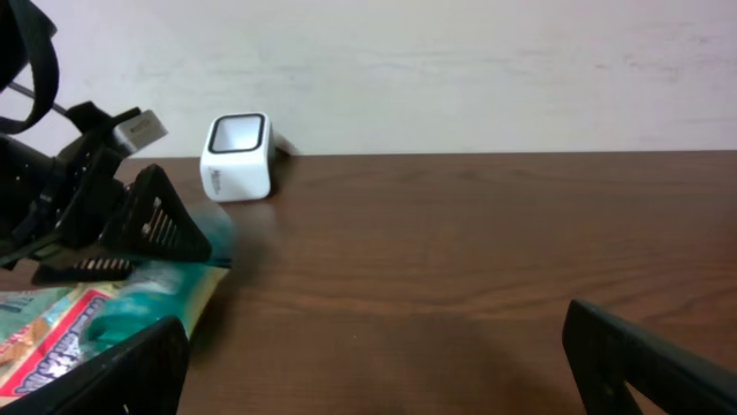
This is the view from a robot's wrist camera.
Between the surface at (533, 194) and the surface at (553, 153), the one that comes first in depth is the surface at (533, 194).
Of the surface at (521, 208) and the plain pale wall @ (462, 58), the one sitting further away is the plain pale wall @ (462, 58).
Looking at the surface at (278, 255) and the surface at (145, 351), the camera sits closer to the surface at (145, 351).
